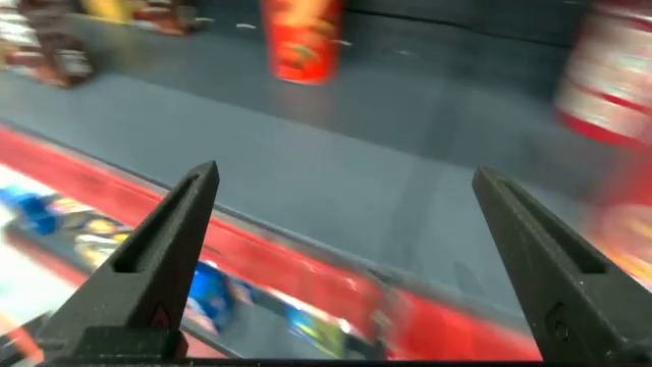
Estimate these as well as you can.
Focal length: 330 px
Along the camera's viewing axis, the shelf at (428, 133) is three hundred twenty-seven millimetres out.
As for the surface at (278, 224) and the surface at (47, 22), the farther away is the surface at (47, 22).
From where the picture was taken, the surface at (411, 71) is about four hundred eleven millimetres away.
From the lens, the surface at (567, 132) is about three hundred twenty-eight millimetres away.
Of the surface at (153, 23) and the surface at (458, 307), the camera is closer to the surface at (458, 307).
The surface at (331, 273) is at a depth of two hundred fifty millimetres.
The straight-line distance between the shelf at (428, 133) and the surface at (47, 22) is four hundred four millimetres.
